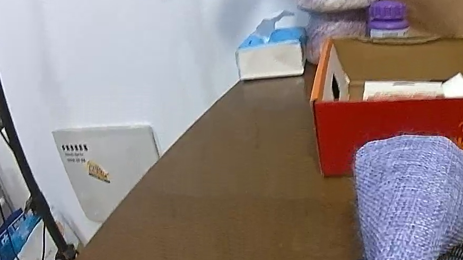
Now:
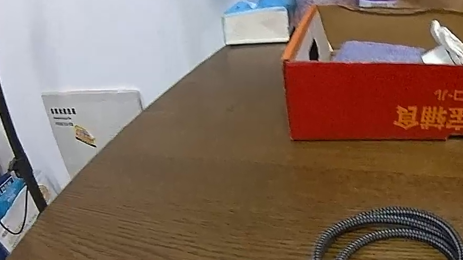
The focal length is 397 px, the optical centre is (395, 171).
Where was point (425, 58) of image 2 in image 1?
[445, 90]
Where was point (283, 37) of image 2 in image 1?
[297, 70]
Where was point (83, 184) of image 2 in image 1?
[115, 227]
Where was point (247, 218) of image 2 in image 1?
[291, 256]
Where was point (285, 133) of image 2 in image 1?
[314, 169]
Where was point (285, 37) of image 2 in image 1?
[299, 70]
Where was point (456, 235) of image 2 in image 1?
out of view
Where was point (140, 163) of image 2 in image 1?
[173, 204]
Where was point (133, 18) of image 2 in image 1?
[142, 54]
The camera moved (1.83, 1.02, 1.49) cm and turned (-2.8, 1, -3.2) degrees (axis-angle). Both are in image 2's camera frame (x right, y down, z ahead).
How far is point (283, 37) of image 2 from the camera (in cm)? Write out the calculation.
Match in image 1: (297, 70)
Lens distortion: too large to triangulate
Depth by eye ≈ 55.5 cm
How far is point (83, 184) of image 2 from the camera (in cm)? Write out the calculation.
Match in image 1: (115, 227)
Lens distortion: too large to triangulate
Depth by eye ≈ 26.1 cm
